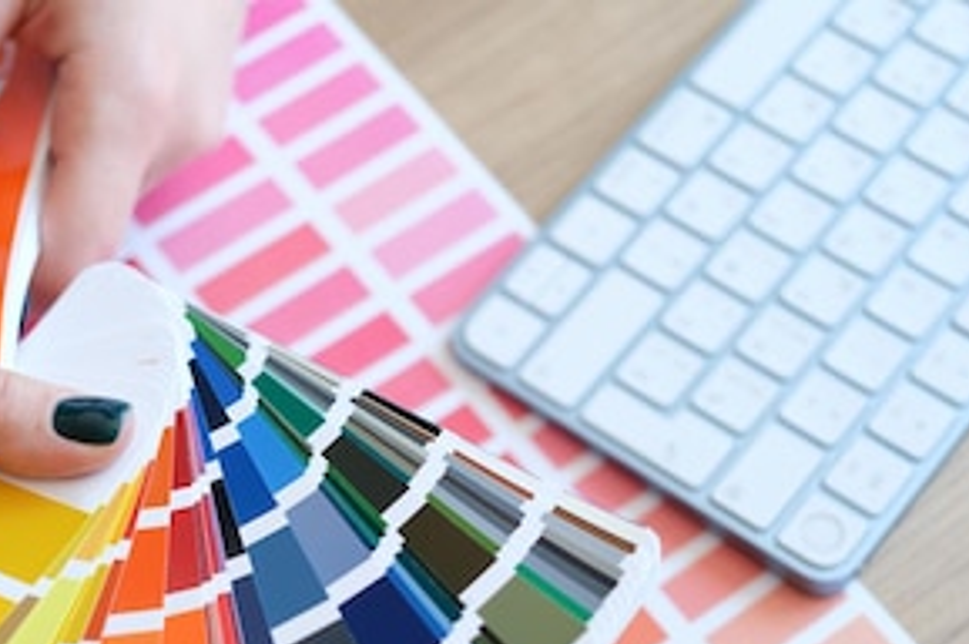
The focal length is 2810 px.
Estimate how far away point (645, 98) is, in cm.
58.1
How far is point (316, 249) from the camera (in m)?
0.57
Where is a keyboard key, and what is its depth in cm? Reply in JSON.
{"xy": [591, 337], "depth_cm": 55.3}
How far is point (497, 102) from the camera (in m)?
0.58
